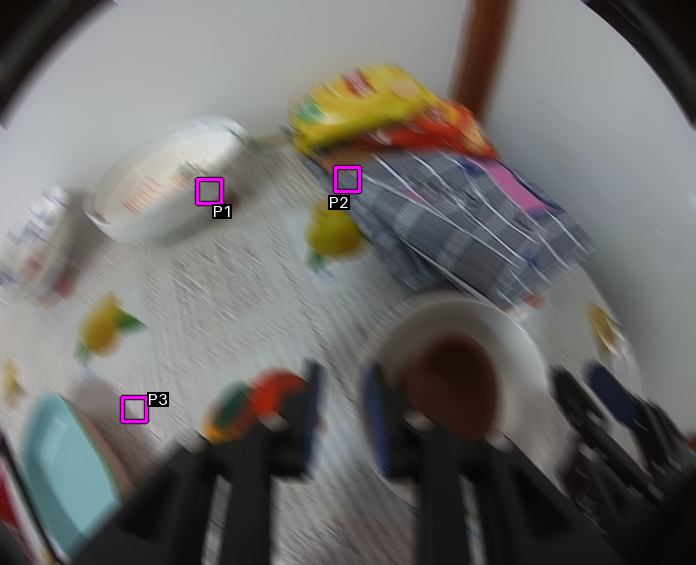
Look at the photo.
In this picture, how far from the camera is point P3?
14.2 centimetres
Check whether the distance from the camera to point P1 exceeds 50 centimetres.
No
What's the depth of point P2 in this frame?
23.2 centimetres
